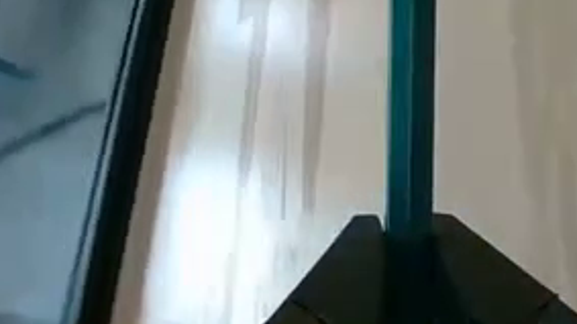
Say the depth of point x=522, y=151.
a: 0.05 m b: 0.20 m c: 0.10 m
b

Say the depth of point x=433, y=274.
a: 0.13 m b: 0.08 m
b

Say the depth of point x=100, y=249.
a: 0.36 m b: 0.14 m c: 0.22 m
a

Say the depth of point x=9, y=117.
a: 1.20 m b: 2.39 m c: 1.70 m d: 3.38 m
d

